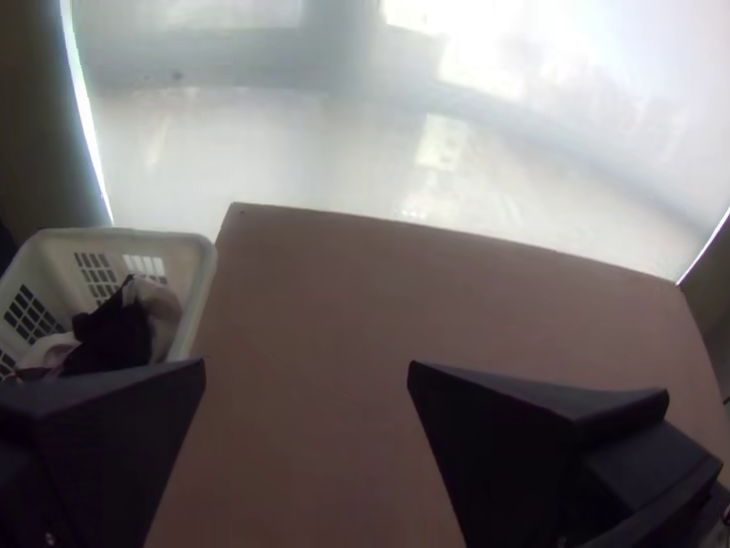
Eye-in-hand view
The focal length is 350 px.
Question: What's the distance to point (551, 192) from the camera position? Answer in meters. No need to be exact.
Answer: It's roughly 0.70 meters from the lens.

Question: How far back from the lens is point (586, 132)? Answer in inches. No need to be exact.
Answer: It's 23 inches away.

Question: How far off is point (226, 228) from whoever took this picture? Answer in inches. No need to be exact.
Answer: 20 inches from the camera.

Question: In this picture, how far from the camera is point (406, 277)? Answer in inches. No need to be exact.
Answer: That's 20 inches.

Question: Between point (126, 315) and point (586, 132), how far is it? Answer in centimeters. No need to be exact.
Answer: About 92 centimeters, straight-line.

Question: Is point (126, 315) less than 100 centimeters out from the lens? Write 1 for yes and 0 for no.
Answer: 1

